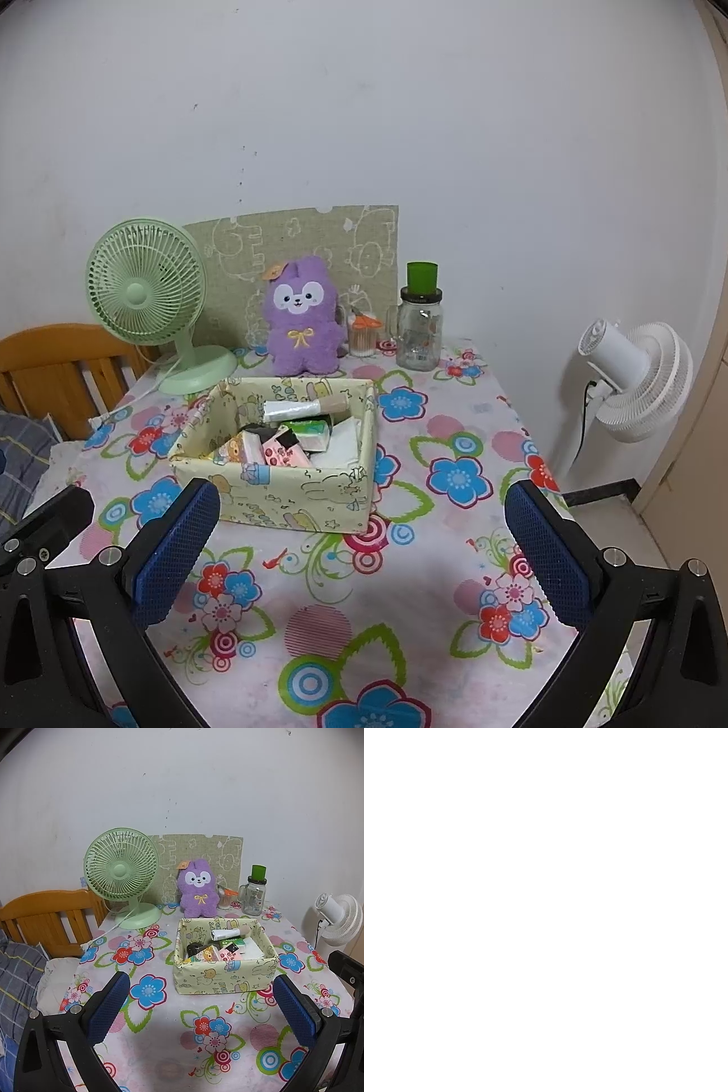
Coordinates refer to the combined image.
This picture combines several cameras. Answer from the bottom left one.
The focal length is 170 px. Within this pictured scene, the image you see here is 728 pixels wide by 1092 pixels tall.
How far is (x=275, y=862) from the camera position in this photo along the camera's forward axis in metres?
0.666

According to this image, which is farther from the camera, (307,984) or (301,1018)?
(307,984)

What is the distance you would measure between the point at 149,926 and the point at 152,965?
7.24 inches

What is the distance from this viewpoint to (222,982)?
296mm

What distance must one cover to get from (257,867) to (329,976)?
427 mm

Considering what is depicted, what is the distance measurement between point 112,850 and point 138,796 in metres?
0.299

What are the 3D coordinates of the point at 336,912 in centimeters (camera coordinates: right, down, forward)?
(72.0, -0.7, 57.1)

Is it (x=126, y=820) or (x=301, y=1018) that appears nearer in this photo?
(x=301, y=1018)

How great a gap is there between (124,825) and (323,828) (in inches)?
36.43

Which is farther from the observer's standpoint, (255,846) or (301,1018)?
(255,846)

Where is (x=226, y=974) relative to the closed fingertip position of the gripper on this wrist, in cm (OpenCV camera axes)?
(6.4, 7.0, 15.7)

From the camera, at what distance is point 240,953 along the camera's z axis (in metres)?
0.358

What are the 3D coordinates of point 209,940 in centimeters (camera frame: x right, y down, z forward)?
(6.7, 7.7, 42.8)

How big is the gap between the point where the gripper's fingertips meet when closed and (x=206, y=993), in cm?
22.8

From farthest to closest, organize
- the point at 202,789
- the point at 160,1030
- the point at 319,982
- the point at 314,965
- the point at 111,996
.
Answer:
the point at 202,789, the point at 314,965, the point at 319,982, the point at 160,1030, the point at 111,996

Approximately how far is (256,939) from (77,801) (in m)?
0.821

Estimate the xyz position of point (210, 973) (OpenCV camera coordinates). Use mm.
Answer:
(49, 110, 280)

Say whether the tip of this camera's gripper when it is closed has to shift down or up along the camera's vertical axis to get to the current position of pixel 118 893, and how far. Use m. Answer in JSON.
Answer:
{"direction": "up", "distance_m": 0.093}

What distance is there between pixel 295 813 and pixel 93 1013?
2.899 feet

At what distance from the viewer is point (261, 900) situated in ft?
1.916

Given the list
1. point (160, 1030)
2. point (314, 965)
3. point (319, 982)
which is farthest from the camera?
point (314, 965)

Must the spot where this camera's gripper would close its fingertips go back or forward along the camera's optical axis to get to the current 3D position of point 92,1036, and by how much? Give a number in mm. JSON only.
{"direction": "back", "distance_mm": 71}

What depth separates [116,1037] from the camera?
23.5 centimetres

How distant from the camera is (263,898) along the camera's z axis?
582mm

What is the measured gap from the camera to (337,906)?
0.570m

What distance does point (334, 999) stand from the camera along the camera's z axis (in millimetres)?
242

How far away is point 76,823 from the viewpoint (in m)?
0.551
